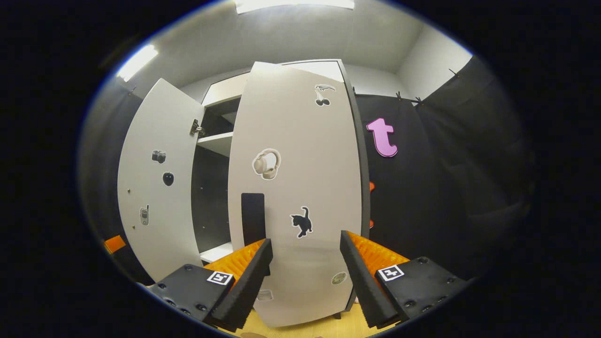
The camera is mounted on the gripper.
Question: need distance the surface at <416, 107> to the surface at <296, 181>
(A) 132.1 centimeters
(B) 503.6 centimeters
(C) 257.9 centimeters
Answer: A

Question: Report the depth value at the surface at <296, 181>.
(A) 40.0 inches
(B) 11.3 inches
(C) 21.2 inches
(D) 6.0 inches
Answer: B

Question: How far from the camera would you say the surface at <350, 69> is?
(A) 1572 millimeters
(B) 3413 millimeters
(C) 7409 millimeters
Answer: A

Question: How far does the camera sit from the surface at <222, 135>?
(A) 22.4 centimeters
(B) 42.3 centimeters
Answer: B

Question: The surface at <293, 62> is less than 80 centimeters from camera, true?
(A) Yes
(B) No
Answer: A

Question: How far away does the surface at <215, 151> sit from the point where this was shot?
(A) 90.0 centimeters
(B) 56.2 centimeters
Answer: B

